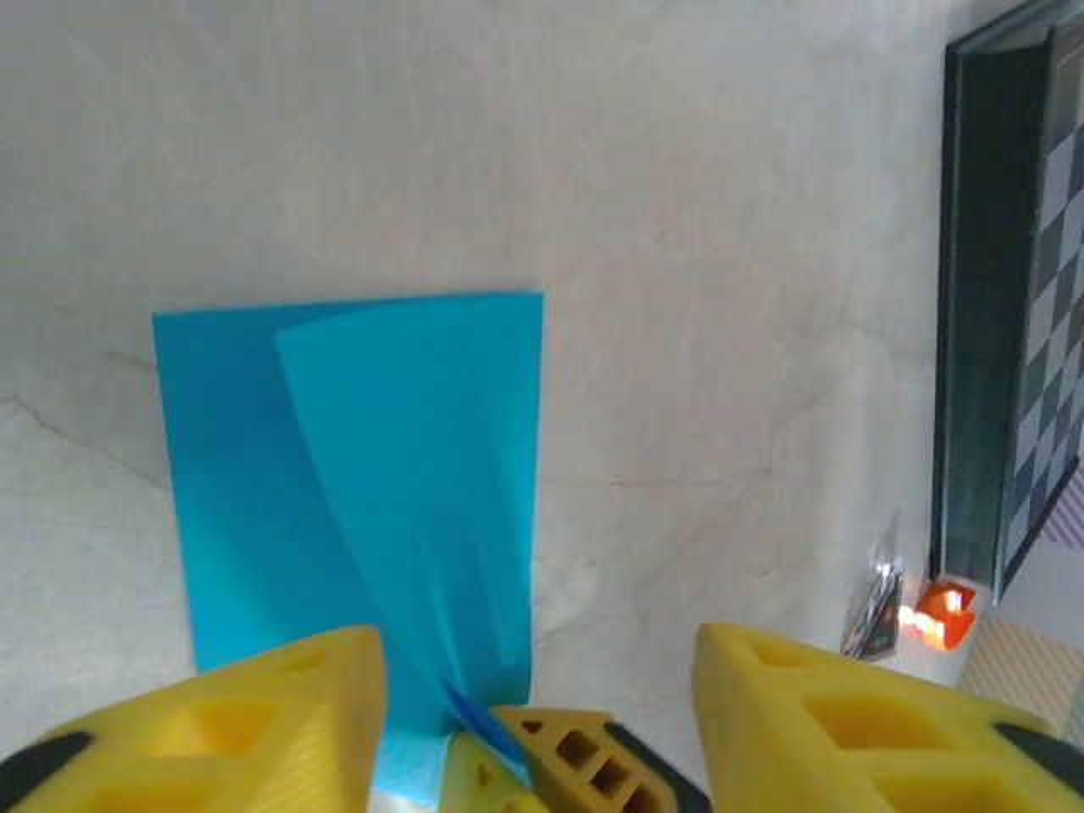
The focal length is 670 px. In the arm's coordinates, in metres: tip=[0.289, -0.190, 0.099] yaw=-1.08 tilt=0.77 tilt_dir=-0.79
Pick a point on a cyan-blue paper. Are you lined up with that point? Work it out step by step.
Cyan-blue paper: at (351, 439)
Spot straight below the gripper: (291, 498)
Offset right in the image ≈ 0.015 m
Offset up in the image ≈ 0.011 m
Image right, in the arm's axes = (cos(yaw), sin(yaw)) = (cos(-1.08), sin(-1.08)) = (0.471, -0.882)
Image up, in the arm's axes = (-sin(yaw), cos(yaw)) = (0.882, 0.471)
Move = offset right · image right + offset up · image up = 0.015 · (0.471, -0.882) + 0.011 · (0.882, 0.471) = (0.017, -0.008) m
Goal = tip + move = (0.289, -0.190) + (0.017, -0.008) = (0.306, -0.198) m
Length of the move = √(0.017² + (-0.008)²) = 0.019 m
Lined up (within 0.02 m)? 0.019 < 0.02, so yes
